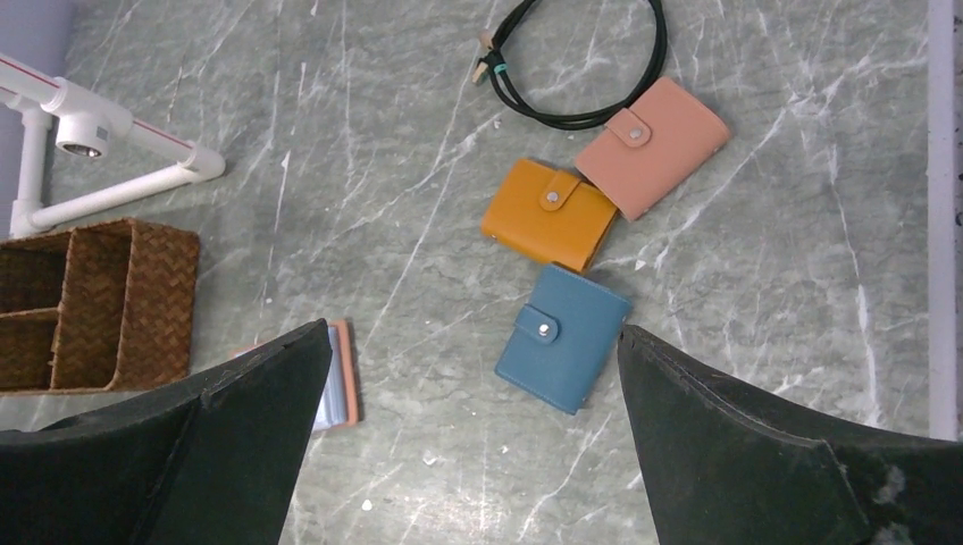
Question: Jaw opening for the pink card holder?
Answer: Approx. 4.1 in.

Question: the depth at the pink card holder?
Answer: Approx. 15.7 in.

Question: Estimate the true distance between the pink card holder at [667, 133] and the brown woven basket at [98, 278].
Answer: Approx. 25.9 in.

